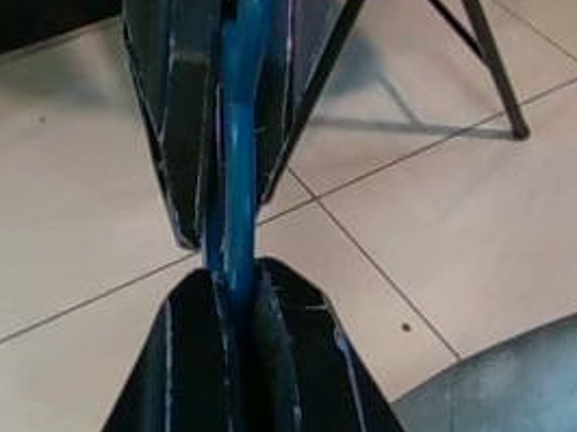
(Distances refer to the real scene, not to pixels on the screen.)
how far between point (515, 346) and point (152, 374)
Around 32.2 centimetres.

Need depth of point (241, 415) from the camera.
Around 7.9 centimetres.

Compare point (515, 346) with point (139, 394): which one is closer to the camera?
Point (139, 394).

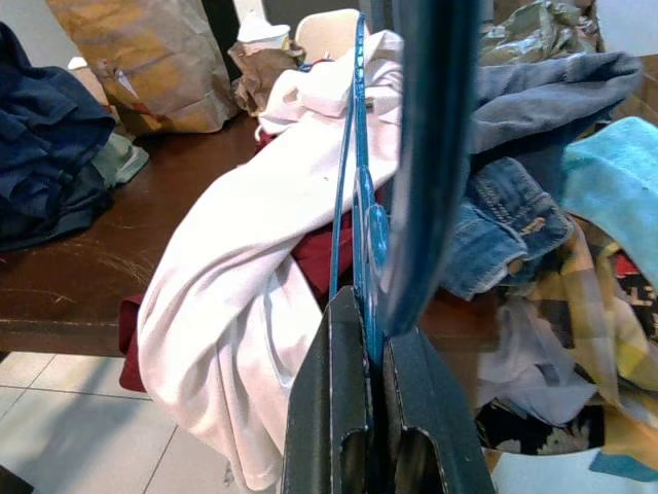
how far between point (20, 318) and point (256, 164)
Around 26.0 centimetres.

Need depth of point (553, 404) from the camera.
Around 41.8 centimetres.

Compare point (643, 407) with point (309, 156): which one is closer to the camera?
Point (309, 156).

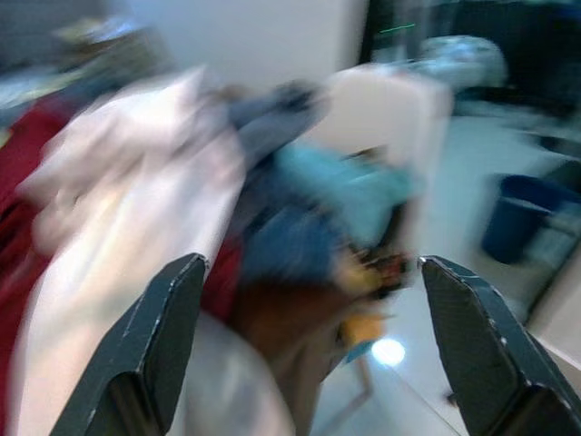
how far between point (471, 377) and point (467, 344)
Around 0.7 centimetres.

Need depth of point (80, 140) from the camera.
Around 25.4 centimetres.

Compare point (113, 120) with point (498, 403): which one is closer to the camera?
Point (498, 403).

